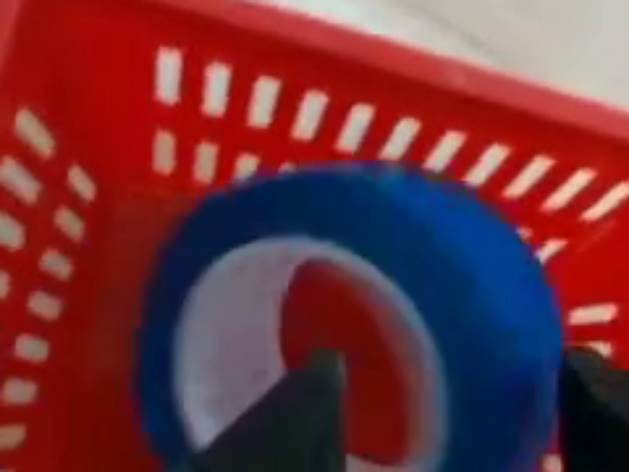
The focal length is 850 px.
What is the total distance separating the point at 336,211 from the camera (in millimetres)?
111

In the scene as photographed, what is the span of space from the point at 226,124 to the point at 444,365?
0.166ft

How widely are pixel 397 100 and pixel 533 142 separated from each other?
0.066 ft

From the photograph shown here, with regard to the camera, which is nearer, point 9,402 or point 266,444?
point 266,444

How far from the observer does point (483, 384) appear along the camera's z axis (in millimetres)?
108

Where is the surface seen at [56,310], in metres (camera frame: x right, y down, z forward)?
(-0.042, 0.012, 0.144)

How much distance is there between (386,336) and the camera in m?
0.112

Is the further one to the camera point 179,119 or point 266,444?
point 179,119

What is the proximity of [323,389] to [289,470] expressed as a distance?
1.9cm

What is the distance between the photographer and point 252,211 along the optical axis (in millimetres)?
116

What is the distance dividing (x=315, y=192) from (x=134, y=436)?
0.215 ft

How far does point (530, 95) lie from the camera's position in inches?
4.41

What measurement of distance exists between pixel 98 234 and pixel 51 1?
5.4 centimetres

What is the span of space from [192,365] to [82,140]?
0.040 meters

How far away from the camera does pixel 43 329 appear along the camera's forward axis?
5.46 inches

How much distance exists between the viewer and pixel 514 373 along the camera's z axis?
0.350ft

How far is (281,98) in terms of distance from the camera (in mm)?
122

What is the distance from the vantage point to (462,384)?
108 mm

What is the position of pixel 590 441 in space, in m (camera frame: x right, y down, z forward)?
(0.030, 0.023, 0.091)

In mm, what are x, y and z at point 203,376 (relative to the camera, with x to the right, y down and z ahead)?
(-15, 20, 122)
